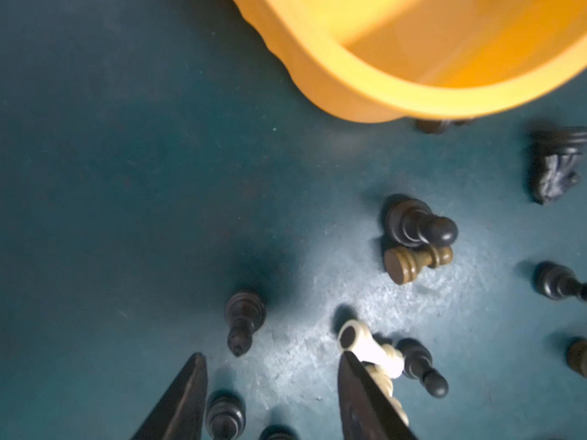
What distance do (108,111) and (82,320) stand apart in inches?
3.66

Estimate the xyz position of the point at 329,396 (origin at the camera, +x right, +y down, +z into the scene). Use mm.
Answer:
(17, 80, 139)

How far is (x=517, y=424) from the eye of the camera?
0.486 feet

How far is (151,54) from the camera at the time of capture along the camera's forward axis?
4.70 inches

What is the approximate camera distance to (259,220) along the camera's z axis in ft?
0.425

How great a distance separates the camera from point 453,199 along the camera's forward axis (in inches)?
5.35

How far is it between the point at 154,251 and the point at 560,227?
0.623 feet

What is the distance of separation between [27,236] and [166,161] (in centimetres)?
7.4

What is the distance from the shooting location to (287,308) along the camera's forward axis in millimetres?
134

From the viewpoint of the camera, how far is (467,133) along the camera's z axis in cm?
13.4

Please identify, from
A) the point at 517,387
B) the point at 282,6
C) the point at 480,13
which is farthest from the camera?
the point at 517,387

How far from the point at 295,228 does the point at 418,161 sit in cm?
6.3

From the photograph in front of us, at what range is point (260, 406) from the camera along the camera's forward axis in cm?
13.7

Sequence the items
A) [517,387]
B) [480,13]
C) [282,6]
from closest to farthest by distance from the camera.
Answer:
[282,6] → [480,13] → [517,387]

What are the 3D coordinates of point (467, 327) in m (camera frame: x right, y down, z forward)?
(0.082, 0.048, 0.142)

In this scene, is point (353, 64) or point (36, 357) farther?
point (36, 357)

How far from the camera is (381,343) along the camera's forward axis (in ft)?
0.456

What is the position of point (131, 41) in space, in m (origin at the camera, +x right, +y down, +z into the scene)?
(-0.073, -0.075, 0.118)

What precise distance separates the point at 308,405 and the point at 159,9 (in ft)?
0.610

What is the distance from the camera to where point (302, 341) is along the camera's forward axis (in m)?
0.136

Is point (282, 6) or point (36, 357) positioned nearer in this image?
point (282, 6)

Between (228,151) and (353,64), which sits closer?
(353,64)
